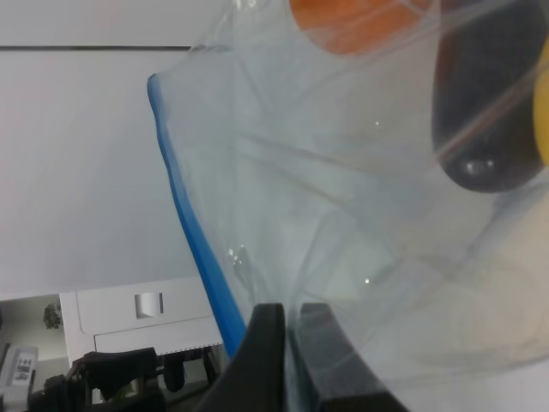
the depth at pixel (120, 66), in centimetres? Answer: roughly 75.3 centimetres
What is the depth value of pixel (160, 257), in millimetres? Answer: roughly 872 millimetres
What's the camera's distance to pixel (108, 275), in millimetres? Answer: roughly 861 millimetres
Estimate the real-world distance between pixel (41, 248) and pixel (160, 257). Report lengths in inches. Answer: roughly 7.2 inches
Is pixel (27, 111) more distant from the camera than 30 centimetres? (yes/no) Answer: yes
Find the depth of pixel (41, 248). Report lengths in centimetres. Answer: roughly 81.6 centimetres
